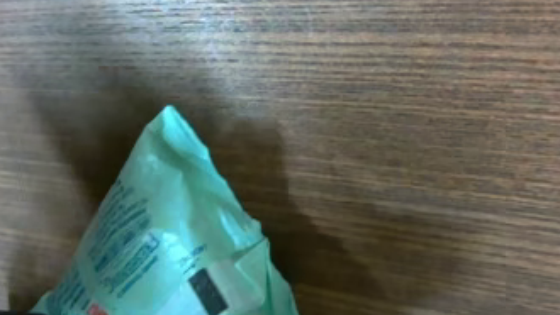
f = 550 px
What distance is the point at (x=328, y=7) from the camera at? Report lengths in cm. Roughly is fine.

~14 cm

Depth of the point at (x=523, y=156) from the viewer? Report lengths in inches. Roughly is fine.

~5 in

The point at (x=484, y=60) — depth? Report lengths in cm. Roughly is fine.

~12 cm

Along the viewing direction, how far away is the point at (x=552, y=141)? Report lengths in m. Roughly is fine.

~0.12 m

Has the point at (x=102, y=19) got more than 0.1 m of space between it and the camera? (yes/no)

yes

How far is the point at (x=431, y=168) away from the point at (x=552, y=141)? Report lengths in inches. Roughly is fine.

~1 in

